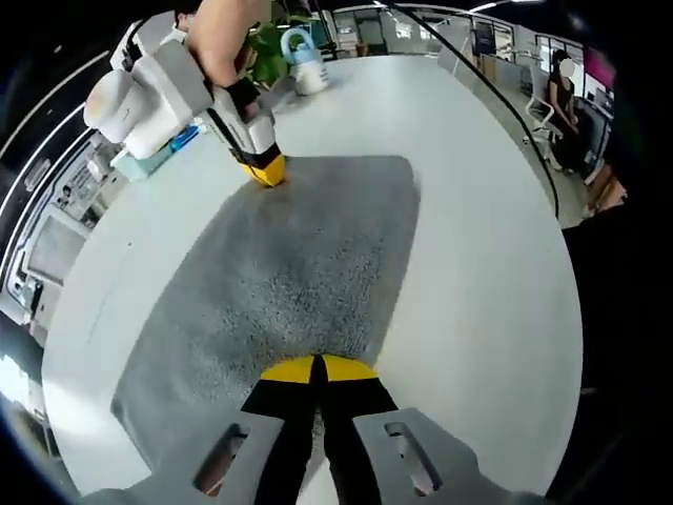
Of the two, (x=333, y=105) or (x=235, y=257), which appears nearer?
(x=235, y=257)

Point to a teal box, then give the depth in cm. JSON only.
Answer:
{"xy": [148, 161], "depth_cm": 48.0}

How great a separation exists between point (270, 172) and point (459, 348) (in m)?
0.206

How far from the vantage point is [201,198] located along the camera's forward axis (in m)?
0.279

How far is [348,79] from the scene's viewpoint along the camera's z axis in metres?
0.538

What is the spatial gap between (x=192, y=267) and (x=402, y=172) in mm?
205

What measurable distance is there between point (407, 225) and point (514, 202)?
12.8cm

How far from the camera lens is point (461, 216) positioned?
0.526 ft

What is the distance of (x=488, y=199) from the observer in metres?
0.164

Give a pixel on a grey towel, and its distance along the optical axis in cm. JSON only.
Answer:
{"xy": [305, 262], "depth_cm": 14.8}

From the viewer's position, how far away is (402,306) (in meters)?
0.132

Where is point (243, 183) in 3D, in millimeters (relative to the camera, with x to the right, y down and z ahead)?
(-108, -94, 266)

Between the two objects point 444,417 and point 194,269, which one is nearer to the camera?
point 444,417

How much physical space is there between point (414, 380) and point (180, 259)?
25.0cm

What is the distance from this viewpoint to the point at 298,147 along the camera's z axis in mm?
287

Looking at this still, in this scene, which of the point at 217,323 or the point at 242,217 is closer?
the point at 217,323

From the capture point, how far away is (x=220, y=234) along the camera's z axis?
0.187 m

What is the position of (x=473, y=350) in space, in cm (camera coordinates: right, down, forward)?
(8.8, 5.7, 10.4)

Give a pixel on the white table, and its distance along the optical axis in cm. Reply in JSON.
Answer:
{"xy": [472, 262], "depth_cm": 13.6}

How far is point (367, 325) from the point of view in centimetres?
11.9

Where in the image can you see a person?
(563, 105)
